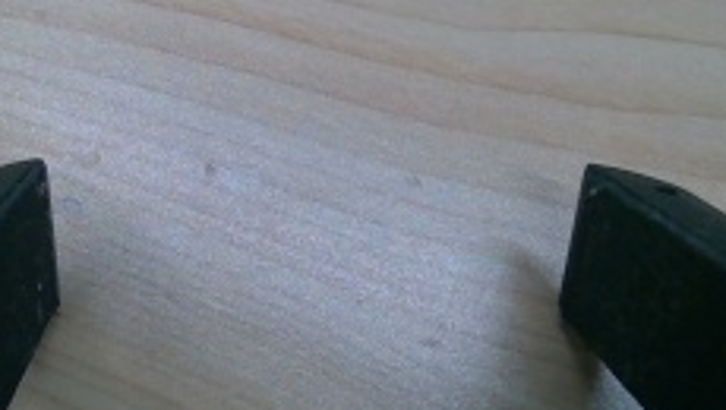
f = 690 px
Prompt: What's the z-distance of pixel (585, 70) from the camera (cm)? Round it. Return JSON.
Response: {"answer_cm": 13}

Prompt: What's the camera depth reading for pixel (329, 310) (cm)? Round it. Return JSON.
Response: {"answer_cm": 10}

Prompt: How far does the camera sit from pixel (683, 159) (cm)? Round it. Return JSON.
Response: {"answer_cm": 12}

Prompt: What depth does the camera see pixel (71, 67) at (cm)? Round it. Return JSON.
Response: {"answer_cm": 11}

